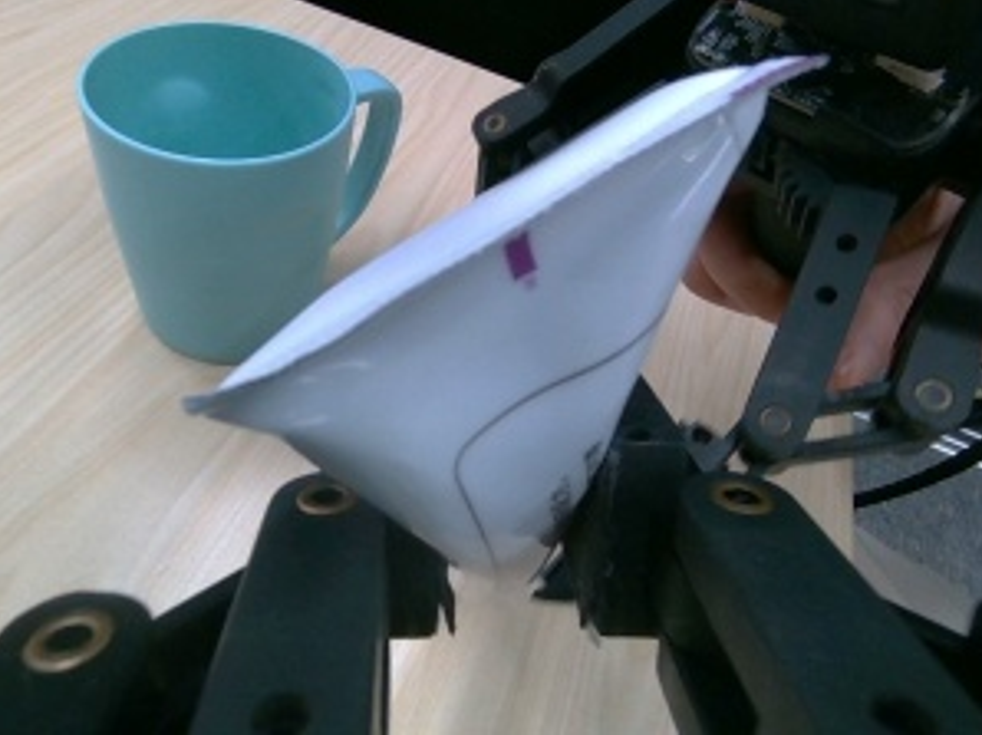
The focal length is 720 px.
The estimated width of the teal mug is 9 centimetres.
